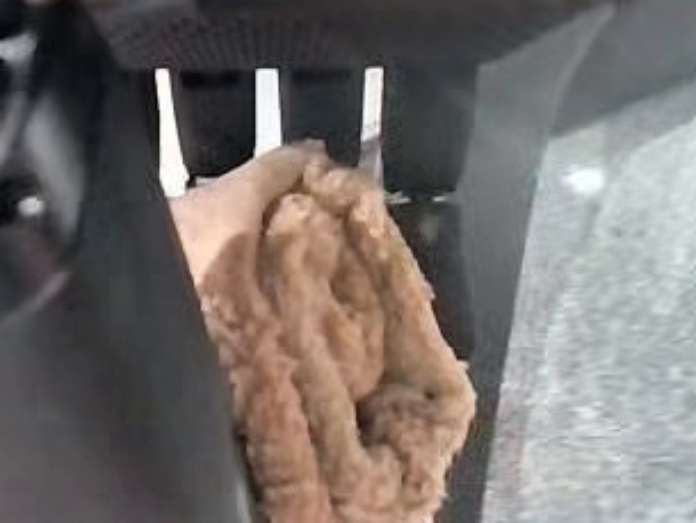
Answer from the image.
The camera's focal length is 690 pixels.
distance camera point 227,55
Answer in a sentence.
In camera coordinates, point 227,55 has a depth of 8.3 centimetres.
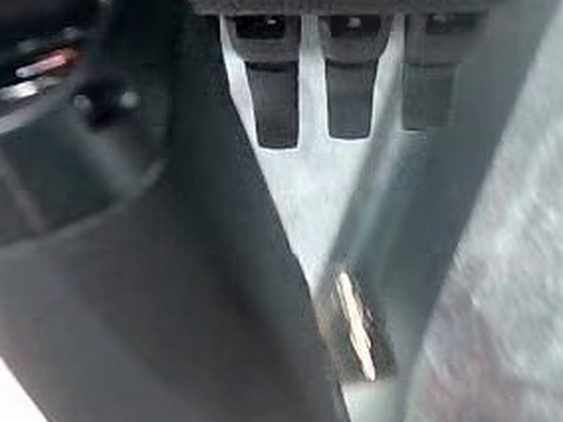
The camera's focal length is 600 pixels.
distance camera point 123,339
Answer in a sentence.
In camera coordinates, point 123,339 has a depth of 7.7 centimetres.
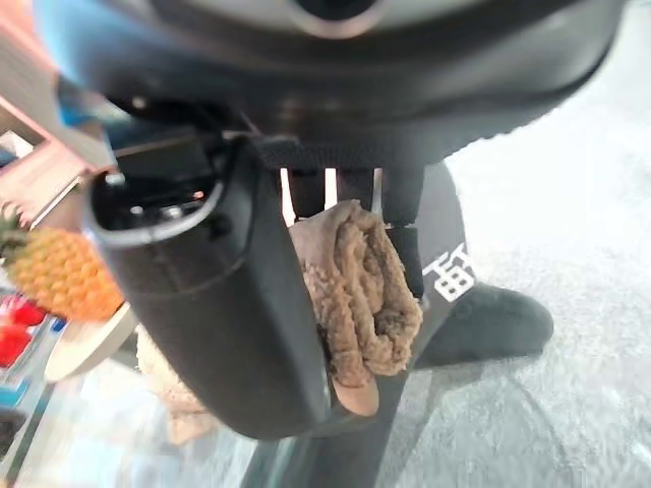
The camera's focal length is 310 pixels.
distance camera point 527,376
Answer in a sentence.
In camera coordinates, point 527,376 has a depth of 42.5 centimetres.
